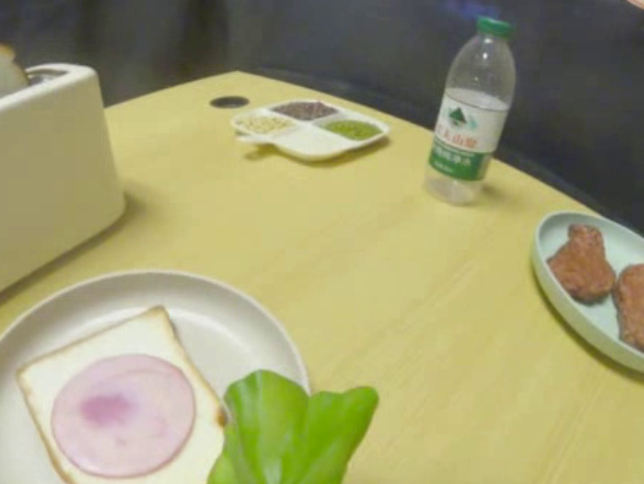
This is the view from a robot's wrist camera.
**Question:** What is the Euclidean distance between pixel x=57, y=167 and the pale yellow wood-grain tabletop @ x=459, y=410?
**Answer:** I get 34.6 cm.

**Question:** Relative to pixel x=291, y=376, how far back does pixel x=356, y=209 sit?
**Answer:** By about 20.2 cm.

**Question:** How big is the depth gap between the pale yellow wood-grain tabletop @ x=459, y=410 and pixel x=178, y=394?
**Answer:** Around 4.6 cm, I think.

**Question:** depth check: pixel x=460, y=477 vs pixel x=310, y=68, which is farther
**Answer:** Pixel x=310, y=68 is further away.

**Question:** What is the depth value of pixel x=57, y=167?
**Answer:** 31.4 cm.

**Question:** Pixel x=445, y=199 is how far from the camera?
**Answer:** Somewhere near 48.2 cm.

